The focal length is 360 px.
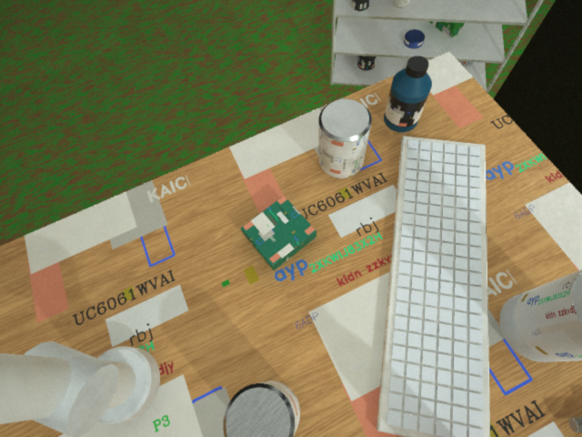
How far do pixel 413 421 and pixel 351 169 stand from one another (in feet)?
1.15

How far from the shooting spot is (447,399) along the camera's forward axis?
0.44 meters

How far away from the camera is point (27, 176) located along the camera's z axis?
172.2 cm

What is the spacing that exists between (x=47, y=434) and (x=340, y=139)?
55.2cm

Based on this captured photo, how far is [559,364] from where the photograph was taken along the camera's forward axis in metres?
0.46

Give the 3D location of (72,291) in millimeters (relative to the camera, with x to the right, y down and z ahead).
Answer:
(-334, 112, 551)

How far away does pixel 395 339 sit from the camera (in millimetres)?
473

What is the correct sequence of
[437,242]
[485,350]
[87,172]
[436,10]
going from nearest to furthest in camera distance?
[485,350] < [437,242] < [436,10] < [87,172]

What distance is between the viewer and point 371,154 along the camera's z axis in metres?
0.60

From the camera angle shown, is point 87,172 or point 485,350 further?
point 87,172

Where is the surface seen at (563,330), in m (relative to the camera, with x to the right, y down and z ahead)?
(0.275, 0.113, 0.365)

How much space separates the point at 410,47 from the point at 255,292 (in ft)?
4.85

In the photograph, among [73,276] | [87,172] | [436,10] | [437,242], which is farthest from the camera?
[87,172]

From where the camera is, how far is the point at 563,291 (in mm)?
364

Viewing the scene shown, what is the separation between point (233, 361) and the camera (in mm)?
494

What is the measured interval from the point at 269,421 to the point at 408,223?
326 mm

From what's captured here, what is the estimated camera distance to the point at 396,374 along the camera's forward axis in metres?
0.46

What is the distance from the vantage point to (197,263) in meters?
0.55

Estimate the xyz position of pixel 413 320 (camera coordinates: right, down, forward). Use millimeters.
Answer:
(163, 136, 481)

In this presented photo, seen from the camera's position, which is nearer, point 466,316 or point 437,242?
point 466,316

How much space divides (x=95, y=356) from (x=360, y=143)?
479mm

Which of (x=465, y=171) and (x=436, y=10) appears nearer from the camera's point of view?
(x=465, y=171)

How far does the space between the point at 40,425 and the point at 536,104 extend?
1.12 m
